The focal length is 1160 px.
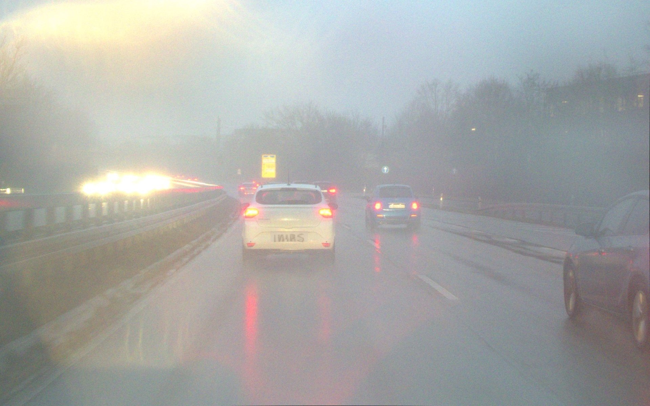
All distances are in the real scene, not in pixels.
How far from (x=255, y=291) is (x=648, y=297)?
11.7 meters

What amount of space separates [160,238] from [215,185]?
7972 millimetres

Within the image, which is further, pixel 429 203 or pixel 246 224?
pixel 429 203

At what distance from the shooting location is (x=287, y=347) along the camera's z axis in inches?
795

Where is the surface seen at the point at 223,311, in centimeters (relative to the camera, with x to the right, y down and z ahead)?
(-171, 193, 2005)

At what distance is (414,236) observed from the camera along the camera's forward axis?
120ft

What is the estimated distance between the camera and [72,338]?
36.8ft

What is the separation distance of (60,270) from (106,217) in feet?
13.2

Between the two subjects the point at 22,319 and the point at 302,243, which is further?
the point at 302,243

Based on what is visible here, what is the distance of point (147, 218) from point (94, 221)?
6754 mm

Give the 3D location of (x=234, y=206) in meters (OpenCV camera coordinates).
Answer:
(-1.55, 0.13, 20.28)

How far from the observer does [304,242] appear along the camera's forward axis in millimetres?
20206

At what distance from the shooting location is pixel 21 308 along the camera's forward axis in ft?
42.6

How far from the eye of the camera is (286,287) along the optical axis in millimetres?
20115

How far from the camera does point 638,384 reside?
9.14 m

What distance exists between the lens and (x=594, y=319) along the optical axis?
480 inches

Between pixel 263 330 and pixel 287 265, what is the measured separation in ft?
3.94

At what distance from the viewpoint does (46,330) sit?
11400 mm

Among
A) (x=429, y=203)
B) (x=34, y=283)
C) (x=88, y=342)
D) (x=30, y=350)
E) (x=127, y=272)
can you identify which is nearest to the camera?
(x=30, y=350)

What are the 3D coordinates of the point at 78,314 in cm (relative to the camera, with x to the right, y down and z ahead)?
(-271, 127, 1286)

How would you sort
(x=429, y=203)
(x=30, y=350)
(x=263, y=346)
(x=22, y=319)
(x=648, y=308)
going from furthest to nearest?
(x=429, y=203) > (x=263, y=346) > (x=22, y=319) > (x=30, y=350) > (x=648, y=308)

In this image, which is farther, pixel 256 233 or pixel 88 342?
pixel 256 233

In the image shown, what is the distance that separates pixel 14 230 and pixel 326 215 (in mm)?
7737
